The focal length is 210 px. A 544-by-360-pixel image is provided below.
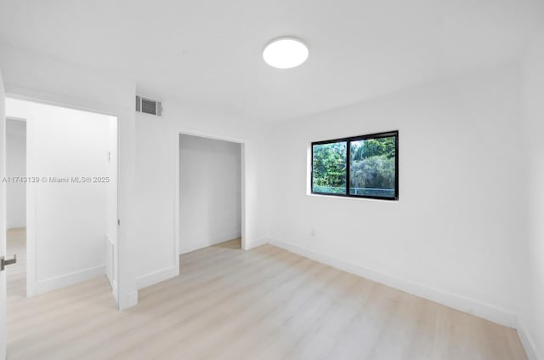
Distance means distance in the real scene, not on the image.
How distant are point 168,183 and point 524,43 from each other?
3.81 meters

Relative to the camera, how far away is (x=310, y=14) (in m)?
1.36

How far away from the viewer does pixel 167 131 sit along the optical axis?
2.80 metres

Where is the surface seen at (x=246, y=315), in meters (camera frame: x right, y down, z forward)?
(-0.25, 1.37, 2.08)

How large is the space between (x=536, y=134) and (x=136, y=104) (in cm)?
389

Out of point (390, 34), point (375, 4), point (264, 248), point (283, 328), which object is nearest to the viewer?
point (375, 4)

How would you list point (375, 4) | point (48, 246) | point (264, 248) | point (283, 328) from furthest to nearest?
point (264, 248)
point (48, 246)
point (283, 328)
point (375, 4)

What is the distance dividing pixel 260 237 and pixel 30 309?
3.05m

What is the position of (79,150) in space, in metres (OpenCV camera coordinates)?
(-2.56, -0.40, 2.73)

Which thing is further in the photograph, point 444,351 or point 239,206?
point 239,206

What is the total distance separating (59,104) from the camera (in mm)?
1856

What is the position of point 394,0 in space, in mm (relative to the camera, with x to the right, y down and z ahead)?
(737, -1076, 1234)

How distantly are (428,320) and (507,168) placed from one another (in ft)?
5.34

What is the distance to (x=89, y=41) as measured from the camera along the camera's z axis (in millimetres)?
1621

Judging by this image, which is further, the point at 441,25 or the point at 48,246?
the point at 48,246

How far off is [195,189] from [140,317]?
7.59 ft

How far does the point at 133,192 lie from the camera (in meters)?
2.31

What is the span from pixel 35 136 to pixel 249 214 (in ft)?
9.98

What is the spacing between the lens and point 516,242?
1892mm

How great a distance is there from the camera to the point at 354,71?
2.09 metres

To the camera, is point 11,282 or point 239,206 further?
point 239,206

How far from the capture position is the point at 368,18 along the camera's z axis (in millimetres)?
1376

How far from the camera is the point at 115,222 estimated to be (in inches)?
91.2
